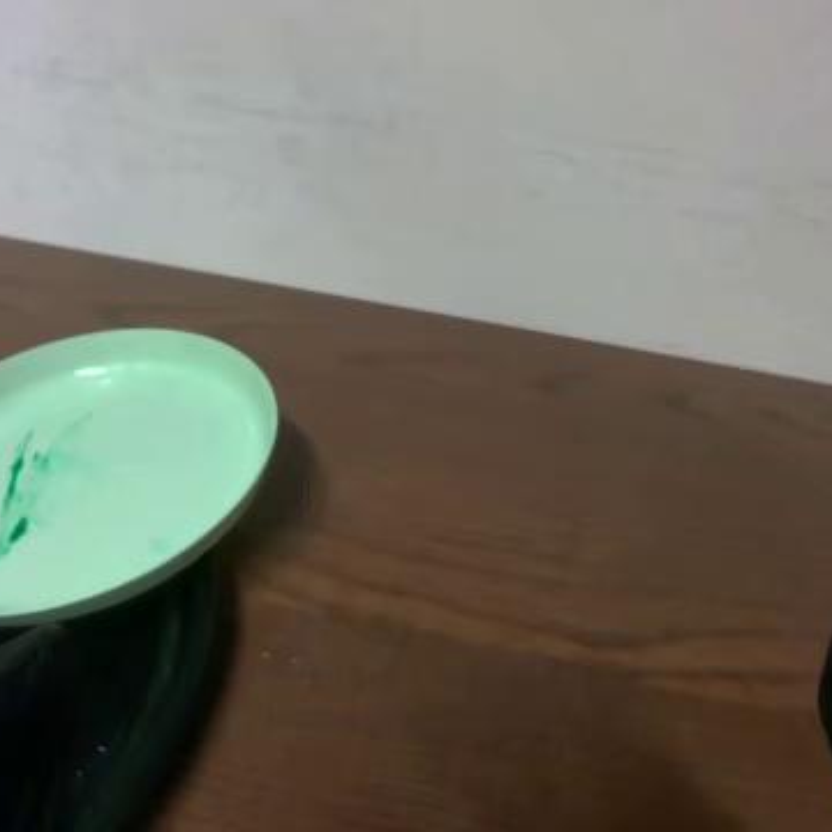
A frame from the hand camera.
- fingers to the back turquoise plate @ [61, 481] forward along the tool axis (inches): 9.1
- the back turquoise plate @ [61, 481] lateral side vs the fingertips: left
